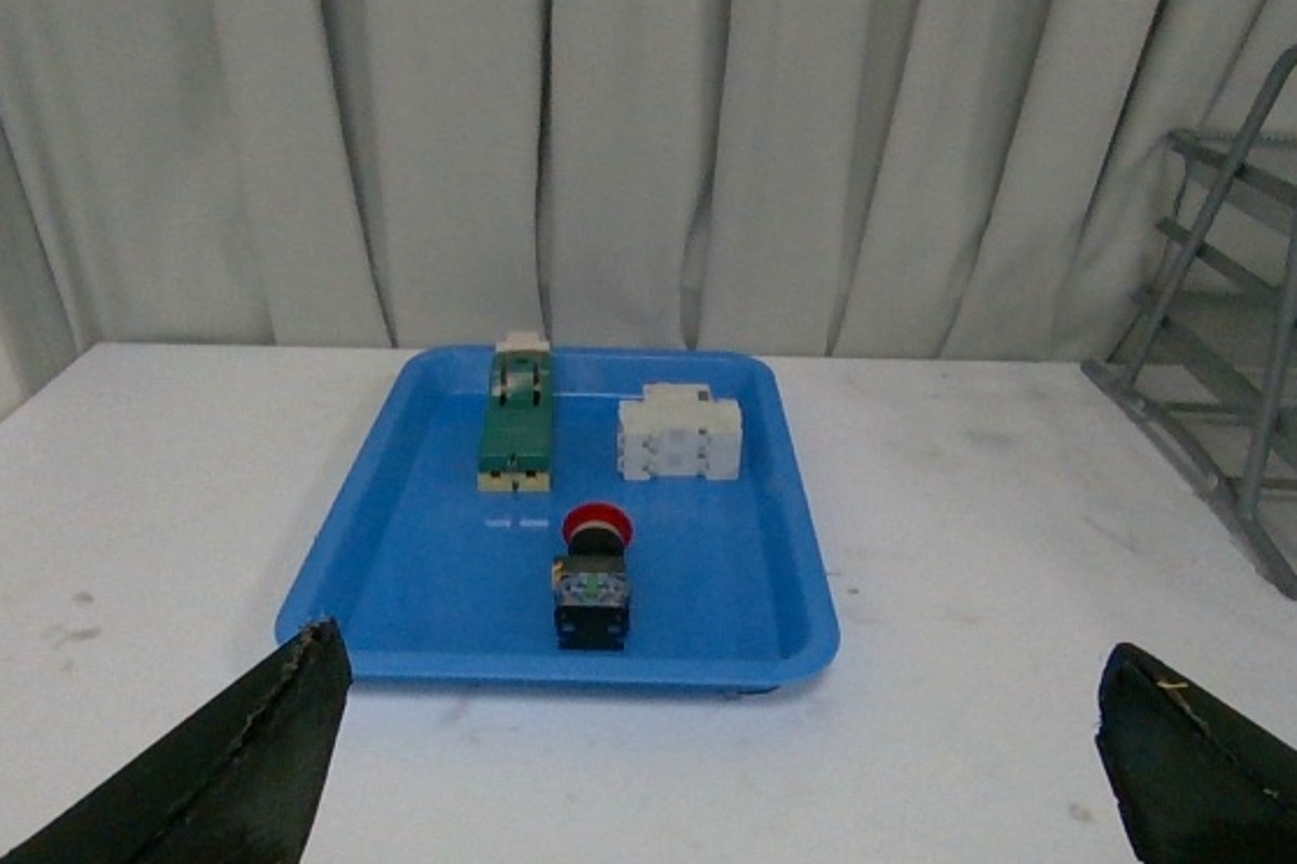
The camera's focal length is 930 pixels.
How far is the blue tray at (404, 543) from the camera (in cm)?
50.3
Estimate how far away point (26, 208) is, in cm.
68.2
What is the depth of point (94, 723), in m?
0.421
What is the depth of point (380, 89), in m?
0.639
